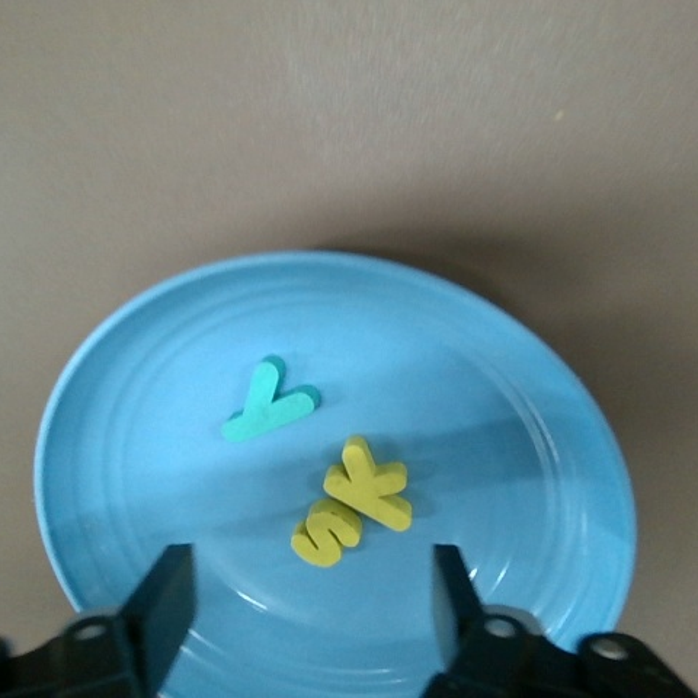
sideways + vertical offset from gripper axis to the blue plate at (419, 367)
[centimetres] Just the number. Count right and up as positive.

[+3.3, +5.7]

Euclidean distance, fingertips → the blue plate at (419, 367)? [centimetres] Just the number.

6.9

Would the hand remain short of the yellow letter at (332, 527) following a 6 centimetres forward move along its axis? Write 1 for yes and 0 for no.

0

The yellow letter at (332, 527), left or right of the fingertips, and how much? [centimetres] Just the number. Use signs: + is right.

+0.5

